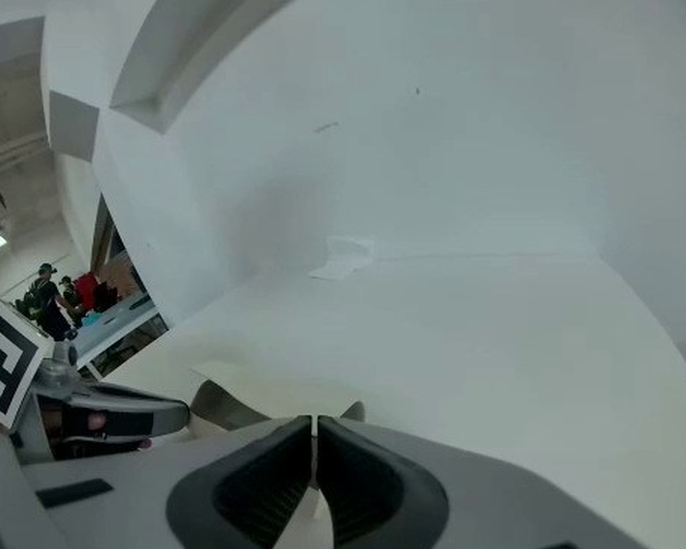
how much deeper in the frame is the spot at pixel x=339, y=355 than the spot at pixel x=354, y=432
Round it. -> Subtracting the depth of the spot at pixel x=354, y=432 from that of the spot at pixel x=339, y=355 gives 0.17 metres.
From where this photo was taken, how far away is the spot at pixel x=217, y=161? Round it. -> The scene depth at the spot at pixel x=217, y=161 is 0.55 metres.
Who's closer to the camera, the spot at pixel x=298, y=241 or the spot at pixel x=510, y=400? -> Of the spot at pixel x=298, y=241 and the spot at pixel x=510, y=400, nearest the camera position is the spot at pixel x=510, y=400.
Give me the range from the camera to the spot at pixel x=206, y=217. Round it. -> The distance between the lens and the spot at pixel x=206, y=217 is 0.67 metres.
Tell me how far into the scene the spot at pixel x=160, y=185 sits, measured from the camera. Round it. -> From the lens, the spot at pixel x=160, y=185 is about 0.60 metres away.
